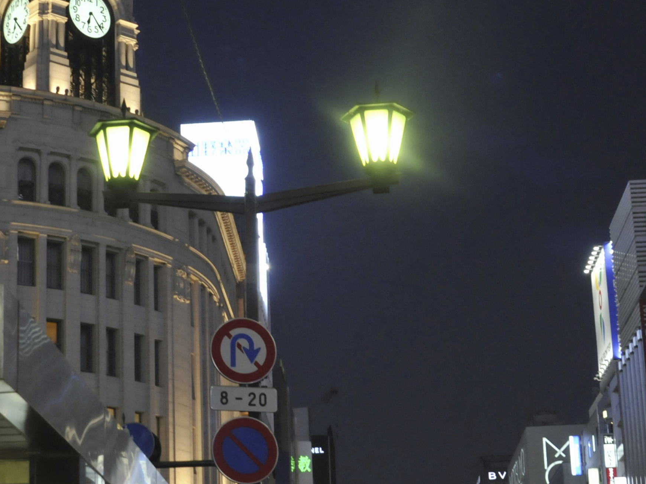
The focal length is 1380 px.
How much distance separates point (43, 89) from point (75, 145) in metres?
4.11

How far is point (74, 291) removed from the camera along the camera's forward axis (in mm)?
59491

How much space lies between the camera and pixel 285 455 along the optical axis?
7932cm

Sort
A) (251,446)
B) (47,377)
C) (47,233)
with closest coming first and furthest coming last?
(47,377)
(251,446)
(47,233)

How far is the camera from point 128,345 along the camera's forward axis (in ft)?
200

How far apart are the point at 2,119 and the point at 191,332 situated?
13.9 m

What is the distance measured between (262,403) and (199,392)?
54.4m

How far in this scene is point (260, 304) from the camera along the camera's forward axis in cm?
1478

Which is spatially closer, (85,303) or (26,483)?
(26,483)

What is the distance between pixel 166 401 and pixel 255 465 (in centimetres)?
5087

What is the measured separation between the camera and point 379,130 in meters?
13.1

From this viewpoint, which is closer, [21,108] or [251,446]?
[251,446]

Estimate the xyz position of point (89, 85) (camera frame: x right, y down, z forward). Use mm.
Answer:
(-11071, -7407, 65447)

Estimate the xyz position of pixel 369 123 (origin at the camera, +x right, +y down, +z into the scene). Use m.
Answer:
(0.43, -1.11, 13.13)

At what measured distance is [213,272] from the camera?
7031 cm

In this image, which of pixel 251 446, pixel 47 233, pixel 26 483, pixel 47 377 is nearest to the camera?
pixel 47 377

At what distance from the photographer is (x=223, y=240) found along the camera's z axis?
76445mm

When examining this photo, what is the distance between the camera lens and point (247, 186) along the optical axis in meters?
14.5

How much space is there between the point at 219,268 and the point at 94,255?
14.5m

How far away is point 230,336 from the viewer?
42.7 ft

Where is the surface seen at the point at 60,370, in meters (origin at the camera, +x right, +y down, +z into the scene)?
(-1.58, 0.77, 8.21)

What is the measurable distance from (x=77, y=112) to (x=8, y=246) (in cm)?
734

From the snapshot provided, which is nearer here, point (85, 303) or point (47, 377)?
point (47, 377)
